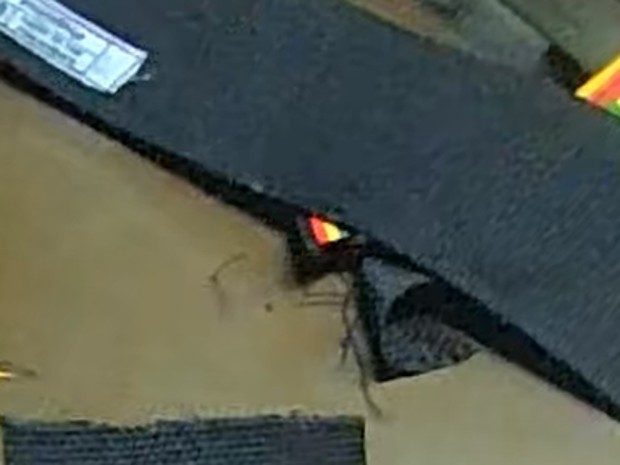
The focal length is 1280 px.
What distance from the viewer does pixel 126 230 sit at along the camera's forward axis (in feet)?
1.087

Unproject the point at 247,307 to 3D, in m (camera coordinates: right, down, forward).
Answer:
(-0.015, 0.019, 0.318)

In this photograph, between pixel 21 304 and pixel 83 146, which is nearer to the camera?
pixel 21 304

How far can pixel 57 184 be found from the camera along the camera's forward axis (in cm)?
34.1

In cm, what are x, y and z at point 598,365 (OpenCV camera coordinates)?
(6.7, 3.2, 30.9)

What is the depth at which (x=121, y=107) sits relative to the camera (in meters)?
0.356

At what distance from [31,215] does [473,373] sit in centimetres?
12.1

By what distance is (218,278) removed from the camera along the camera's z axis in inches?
12.63

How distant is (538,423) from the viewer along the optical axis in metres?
0.300

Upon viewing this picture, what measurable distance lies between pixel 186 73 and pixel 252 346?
9.1 centimetres

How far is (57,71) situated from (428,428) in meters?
0.149

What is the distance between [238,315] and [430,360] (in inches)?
1.89

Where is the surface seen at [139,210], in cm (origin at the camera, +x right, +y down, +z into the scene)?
(-4.5, -0.6, 33.6)

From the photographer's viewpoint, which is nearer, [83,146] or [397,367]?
[397,367]

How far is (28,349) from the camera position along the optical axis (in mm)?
304

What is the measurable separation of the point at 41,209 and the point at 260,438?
104mm

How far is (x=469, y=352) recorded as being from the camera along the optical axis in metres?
0.310

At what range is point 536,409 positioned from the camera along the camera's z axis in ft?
0.992

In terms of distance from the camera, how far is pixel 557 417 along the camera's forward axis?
0.302 m

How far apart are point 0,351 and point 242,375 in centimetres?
5.9
